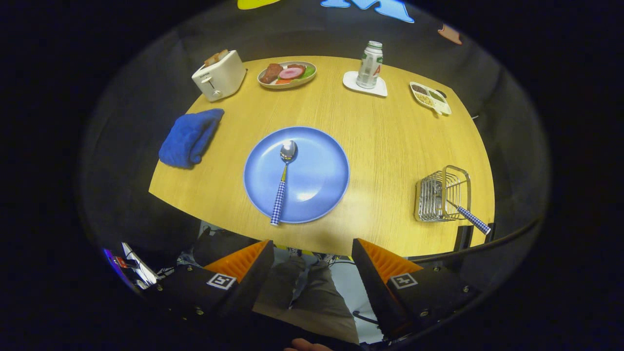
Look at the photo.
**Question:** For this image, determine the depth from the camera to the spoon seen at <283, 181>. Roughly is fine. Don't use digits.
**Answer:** Thirty centimetres

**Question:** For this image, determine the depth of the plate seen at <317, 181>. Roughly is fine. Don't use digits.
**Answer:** Thirty-one centimetres

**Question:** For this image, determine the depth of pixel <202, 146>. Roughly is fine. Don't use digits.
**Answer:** Thirty-three centimetres

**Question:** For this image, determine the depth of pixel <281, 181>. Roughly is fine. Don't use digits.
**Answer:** Twenty-nine centimetres

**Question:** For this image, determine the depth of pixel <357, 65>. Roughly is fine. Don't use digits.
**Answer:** Forty-six centimetres

